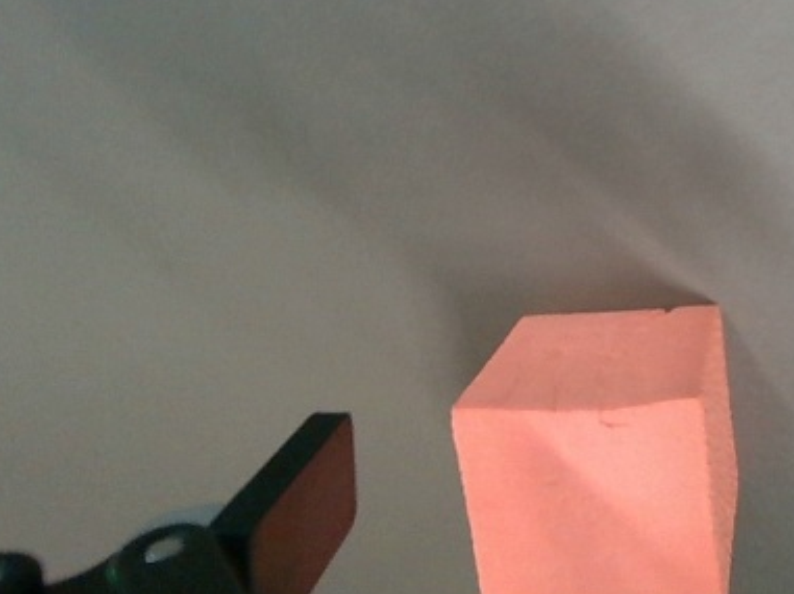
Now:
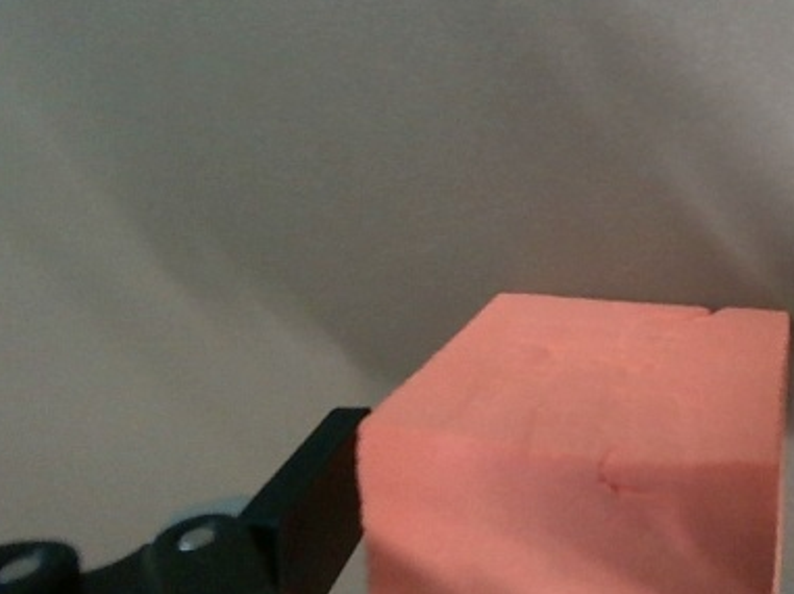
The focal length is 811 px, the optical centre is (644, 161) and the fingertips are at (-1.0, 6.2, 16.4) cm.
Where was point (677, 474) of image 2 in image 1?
[646, 411]
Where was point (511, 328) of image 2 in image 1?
[534, 339]
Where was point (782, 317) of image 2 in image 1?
[714, 309]
